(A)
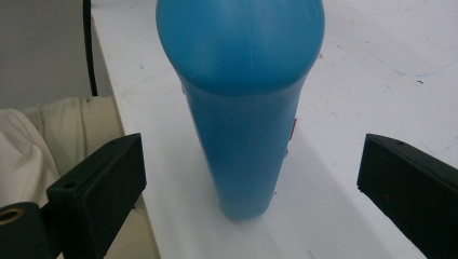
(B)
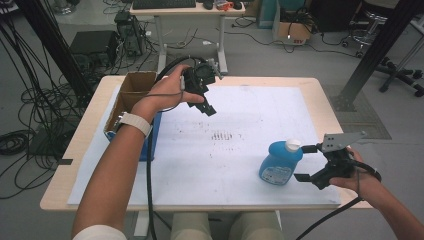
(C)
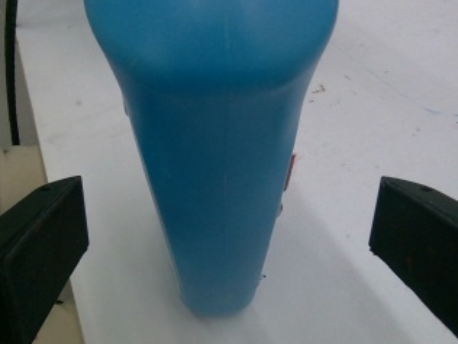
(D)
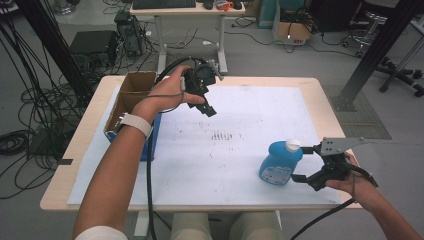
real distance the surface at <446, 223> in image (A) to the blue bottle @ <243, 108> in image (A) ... 2.5 inches
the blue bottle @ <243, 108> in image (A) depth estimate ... 2.7 inches
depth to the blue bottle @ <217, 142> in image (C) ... 2.6 inches
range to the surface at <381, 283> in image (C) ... 7.4 inches
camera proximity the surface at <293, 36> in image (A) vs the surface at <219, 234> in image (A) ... the surface at <293, 36> in image (A)
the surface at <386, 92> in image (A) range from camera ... 10.0 inches
